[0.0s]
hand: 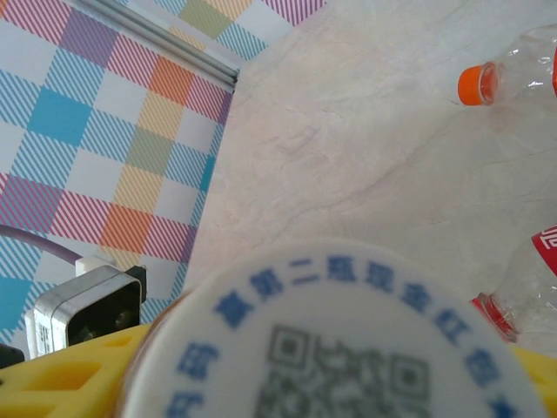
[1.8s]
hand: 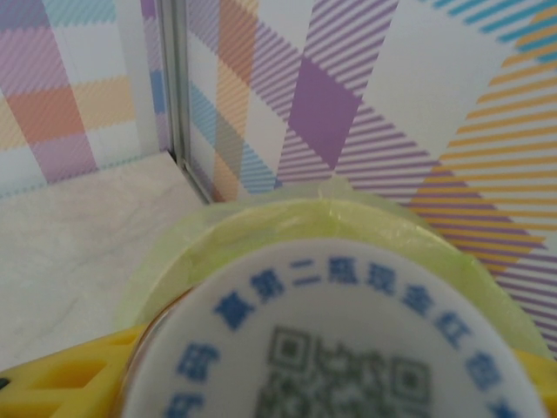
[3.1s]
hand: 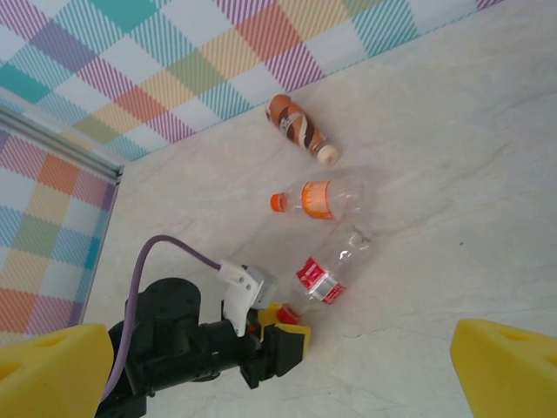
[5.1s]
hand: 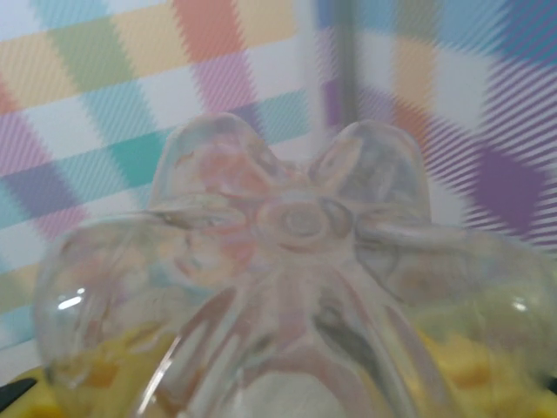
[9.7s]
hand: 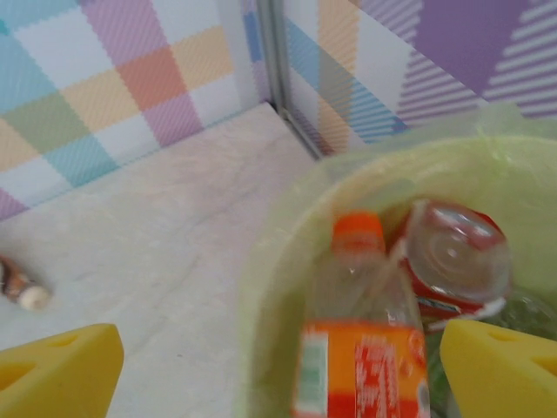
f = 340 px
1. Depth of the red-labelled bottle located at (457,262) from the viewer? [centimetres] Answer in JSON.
{"estimate_cm": 20.0}
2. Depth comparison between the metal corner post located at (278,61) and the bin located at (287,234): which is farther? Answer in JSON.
{"estimate": "metal corner post"}
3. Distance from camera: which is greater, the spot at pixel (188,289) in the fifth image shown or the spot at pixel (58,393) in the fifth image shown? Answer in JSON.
{"estimate": "spot at pixel (188,289) in the fifth image shown"}
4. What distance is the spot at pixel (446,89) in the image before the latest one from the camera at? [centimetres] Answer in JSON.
{"estimate_cm": 40.5}
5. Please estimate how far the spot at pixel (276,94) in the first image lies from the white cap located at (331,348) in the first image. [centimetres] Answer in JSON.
{"estimate_cm": 58.8}
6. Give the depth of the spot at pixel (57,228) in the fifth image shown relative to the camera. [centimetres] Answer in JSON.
{"estimate_cm": 56.9}
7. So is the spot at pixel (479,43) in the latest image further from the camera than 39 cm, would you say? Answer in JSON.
{"estimate": false}
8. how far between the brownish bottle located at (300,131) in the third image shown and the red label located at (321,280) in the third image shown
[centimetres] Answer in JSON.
{"estimate_cm": 25.6}
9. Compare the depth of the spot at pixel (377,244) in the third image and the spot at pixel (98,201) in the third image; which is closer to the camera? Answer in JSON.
{"estimate": "spot at pixel (377,244) in the third image"}
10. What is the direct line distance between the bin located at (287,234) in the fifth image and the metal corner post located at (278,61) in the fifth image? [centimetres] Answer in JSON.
{"estimate_cm": 50.7}
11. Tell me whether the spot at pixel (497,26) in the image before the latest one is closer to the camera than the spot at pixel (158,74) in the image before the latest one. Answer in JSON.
{"estimate": true}
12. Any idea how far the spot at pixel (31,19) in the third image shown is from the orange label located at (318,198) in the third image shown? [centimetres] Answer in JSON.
{"estimate_cm": 58.4}
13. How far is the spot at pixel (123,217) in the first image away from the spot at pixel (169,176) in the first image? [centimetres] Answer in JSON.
{"estimate_cm": 13.3}
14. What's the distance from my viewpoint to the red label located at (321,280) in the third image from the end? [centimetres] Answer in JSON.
{"estimate_cm": 42.4}
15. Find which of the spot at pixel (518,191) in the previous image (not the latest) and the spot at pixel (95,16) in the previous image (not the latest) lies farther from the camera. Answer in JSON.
{"estimate": "spot at pixel (95,16) in the previous image (not the latest)"}
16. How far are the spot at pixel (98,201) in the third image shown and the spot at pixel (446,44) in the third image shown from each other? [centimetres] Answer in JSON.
{"estimate_cm": 91.6}
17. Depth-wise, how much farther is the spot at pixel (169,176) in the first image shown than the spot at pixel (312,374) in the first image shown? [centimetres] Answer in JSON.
{"estimate_cm": 70.9}
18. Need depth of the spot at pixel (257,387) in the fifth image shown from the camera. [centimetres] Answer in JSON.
{"estimate_cm": 14.7}
